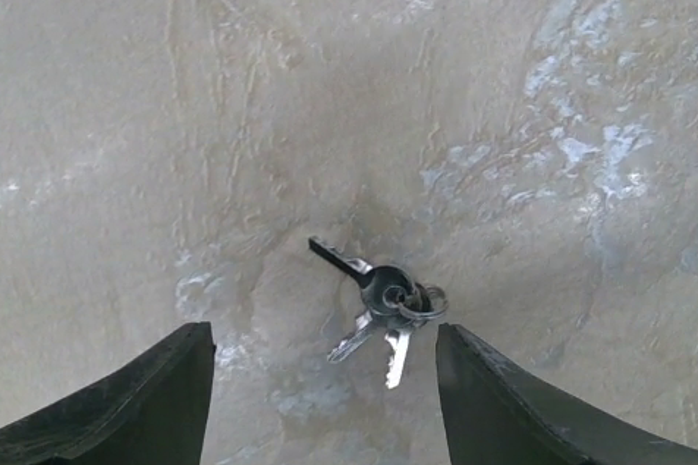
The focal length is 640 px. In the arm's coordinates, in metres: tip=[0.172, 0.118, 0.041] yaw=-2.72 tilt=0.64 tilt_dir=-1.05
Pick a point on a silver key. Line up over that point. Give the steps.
Silver key: at (405, 302)
Where the gripper would land: (334, 308)
Error right in the picture ≈ 0.020 m
Error up in the picture ≈ 0.003 m
Picture right, in the arm's axes = (cos(yaw), sin(yaw)) = (cos(-2.72), sin(-2.72)) = (-0.912, -0.409)
Picture up, in the arm's axes = (-sin(yaw), cos(yaw)) = (0.409, -0.912)
Move = error right · picture right + error up · picture up = 0.020 · (-0.912, -0.409) + 0.003 · (0.409, -0.912) = (-0.017, -0.011) m
New position = tip + move = (0.172, 0.118) + (-0.017, -0.011) = (0.155, 0.107) m
Distance to move = √((-0.017)² + (-0.011)²) = 0.02025 m
Lined up before moving (within 0.02 m)? 0.02025 ≥ 0.02, so no
